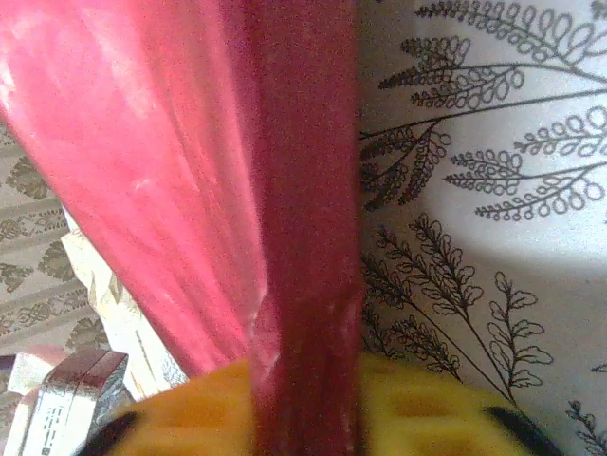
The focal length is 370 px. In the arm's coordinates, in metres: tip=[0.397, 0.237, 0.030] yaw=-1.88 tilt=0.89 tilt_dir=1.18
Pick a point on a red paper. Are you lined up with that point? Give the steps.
Red paper: at (186, 123)
Where the gripper would land if it went straight down: (352, 343)
Gap right in the picture ~ -0.018 m
Gap up in the picture ~ 0.060 m
Picture right, in the arm's axes = (cos(yaw), sin(yaw)) = (cos(-1.88), sin(-1.88)) = (-0.304, -0.953)
Picture up, in the arm's axes = (-sin(yaw), cos(yaw)) = (0.953, -0.304)
Move = gap right * picture right + gap up * picture up = -0.018 * (-0.304, -0.953) + 0.060 * (0.953, -0.304) = (0.063, -0.001) m
Goal = tip + move = (0.397, 0.237) + (0.063, -0.001) = (0.460, 0.236) m
Length of the move = sqrt(0.063**2 + (-0.001)**2) = 0.063 m
Lined up (within 0.02 m)? 0.063 >= 0.02, so no
